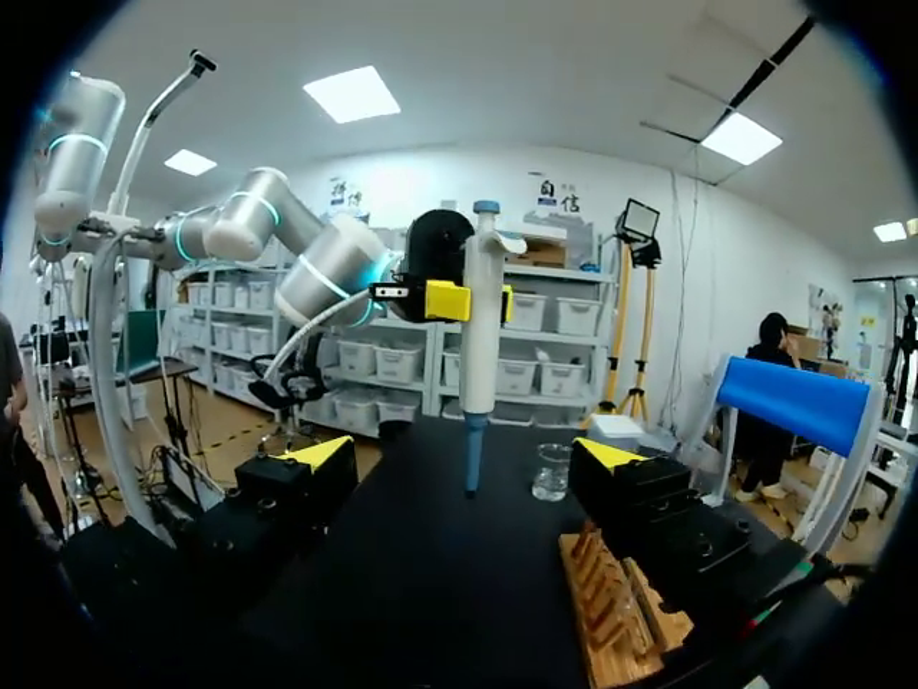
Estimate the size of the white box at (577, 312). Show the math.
Physical size ≈ 23.2 cm
Endpoints: (575, 335), (579, 299)
Apparent size = sqrt((579 - 575)^2 + (335 - 299)^2) = 36 px
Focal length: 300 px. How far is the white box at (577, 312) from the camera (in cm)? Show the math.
Depth = focal length * physical size / apparent size = 300 * 23.2 / 36 = 193.3 cm
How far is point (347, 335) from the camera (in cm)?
251.1
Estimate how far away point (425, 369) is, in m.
2.021
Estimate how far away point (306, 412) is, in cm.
219.2
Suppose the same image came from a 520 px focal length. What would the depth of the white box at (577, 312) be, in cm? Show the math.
Depth = focal length * physical size / apparent size = 520 * 23.2 / 36 = 335.1 cm
